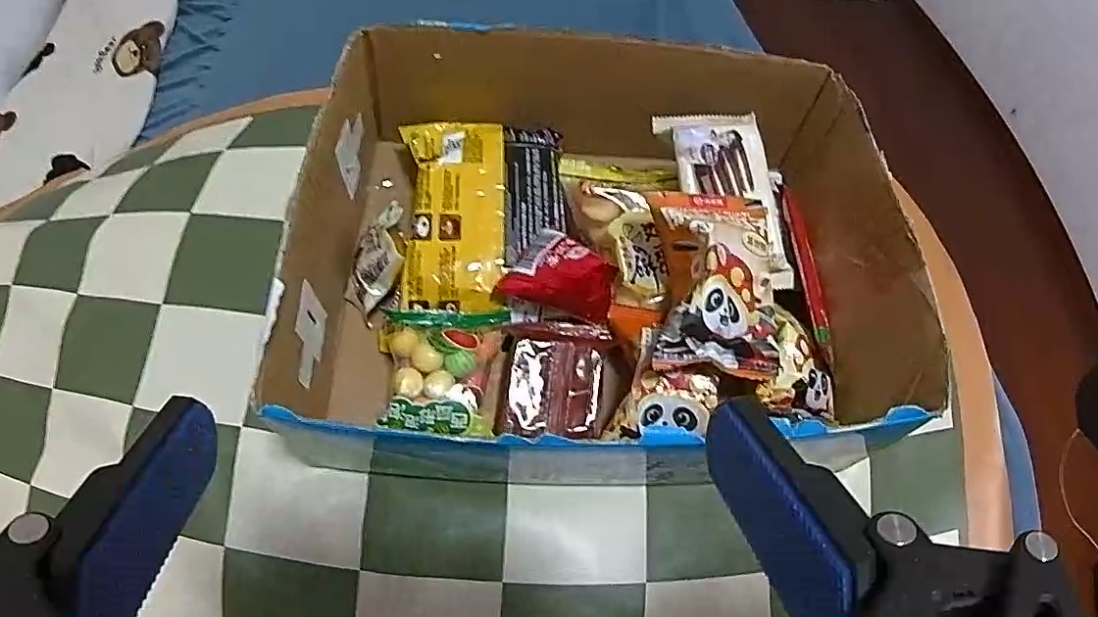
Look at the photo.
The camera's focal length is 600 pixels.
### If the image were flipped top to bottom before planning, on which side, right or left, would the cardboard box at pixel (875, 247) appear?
right

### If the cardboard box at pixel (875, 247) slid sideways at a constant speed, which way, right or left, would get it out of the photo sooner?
right

